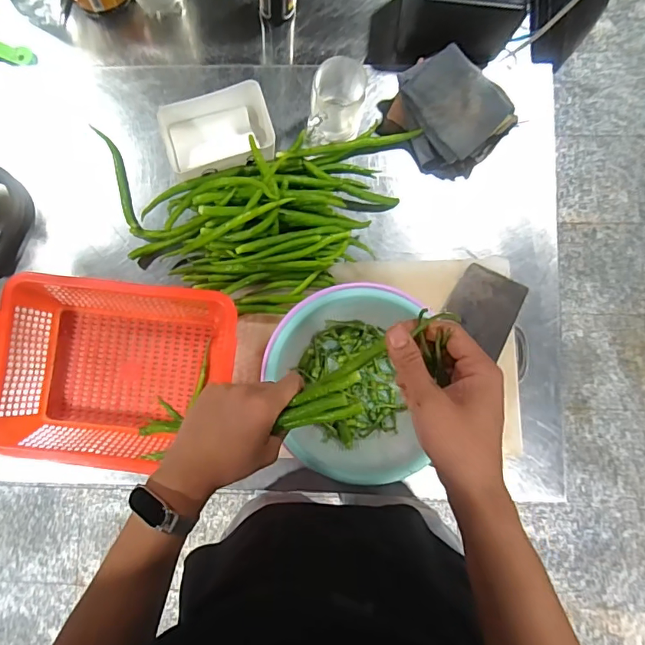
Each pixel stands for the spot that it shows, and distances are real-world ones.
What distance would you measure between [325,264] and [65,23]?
2.251 ft

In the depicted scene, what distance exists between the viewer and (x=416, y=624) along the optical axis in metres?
0.398

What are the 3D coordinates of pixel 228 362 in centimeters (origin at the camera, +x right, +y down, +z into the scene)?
(-13.6, 5.6, 63.5)

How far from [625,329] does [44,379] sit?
1.691 metres

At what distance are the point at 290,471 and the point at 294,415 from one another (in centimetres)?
33.0

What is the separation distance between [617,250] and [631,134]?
1.331ft

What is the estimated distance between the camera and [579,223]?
1.716 m

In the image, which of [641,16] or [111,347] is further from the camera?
[641,16]

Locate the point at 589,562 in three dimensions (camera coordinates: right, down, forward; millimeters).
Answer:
(789, 734, 1569)

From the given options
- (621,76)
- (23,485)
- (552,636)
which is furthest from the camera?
(621,76)

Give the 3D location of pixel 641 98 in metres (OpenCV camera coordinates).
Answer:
(1.050, -0.758, 1.757)

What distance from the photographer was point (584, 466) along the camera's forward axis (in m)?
1.604

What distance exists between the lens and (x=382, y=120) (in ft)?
2.605

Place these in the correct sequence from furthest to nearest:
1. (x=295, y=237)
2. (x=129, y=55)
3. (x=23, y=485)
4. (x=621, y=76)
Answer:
(x=621, y=76)
(x=23, y=485)
(x=129, y=55)
(x=295, y=237)

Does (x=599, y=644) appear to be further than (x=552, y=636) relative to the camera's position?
Yes

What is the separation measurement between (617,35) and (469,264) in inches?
62.35

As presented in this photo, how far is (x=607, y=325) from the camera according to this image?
165.6 cm

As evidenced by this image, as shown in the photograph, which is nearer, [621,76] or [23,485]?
[23,485]

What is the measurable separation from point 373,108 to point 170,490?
0.680m

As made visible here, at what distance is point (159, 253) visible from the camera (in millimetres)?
743

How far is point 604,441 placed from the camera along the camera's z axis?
1613 millimetres

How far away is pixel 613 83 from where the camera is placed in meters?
1.764

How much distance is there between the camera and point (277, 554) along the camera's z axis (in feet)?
1.521
